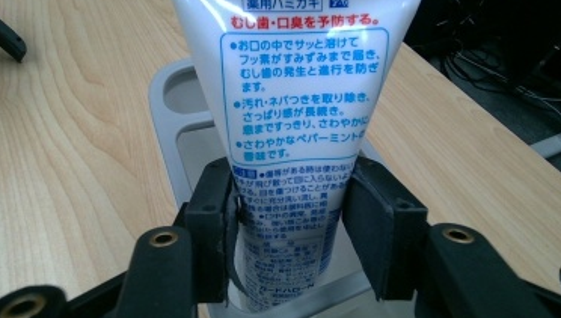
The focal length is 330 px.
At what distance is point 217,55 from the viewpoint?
0.068 meters

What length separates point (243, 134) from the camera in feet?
0.249

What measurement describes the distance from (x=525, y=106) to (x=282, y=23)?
6.075ft

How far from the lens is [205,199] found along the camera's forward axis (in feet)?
0.246

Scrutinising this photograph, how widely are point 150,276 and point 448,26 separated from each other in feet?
5.912

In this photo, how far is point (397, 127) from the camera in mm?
316

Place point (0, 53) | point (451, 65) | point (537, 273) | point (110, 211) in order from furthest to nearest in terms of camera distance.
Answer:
point (451, 65), point (0, 53), point (537, 273), point (110, 211)

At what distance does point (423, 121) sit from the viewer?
0.328 meters

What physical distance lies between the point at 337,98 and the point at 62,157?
9.38 inches

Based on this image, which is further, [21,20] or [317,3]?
[21,20]

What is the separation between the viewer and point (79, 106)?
268 millimetres

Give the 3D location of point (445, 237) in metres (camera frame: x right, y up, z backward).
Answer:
(0.034, -0.016, -0.069)

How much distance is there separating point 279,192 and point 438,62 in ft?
5.854

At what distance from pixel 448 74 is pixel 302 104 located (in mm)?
1750

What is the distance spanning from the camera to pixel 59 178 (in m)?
0.224

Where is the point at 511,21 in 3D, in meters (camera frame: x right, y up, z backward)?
(1.070, 0.636, -1.558)

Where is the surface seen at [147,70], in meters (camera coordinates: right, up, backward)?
(-0.128, 0.086, -0.308)

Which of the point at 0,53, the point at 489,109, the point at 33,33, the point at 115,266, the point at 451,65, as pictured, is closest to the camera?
the point at 115,266

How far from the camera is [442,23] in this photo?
4.946ft

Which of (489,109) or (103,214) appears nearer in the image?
(103,214)

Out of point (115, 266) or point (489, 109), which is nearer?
point (115, 266)

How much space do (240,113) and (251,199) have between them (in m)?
0.023

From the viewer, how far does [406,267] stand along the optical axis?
0.075 metres
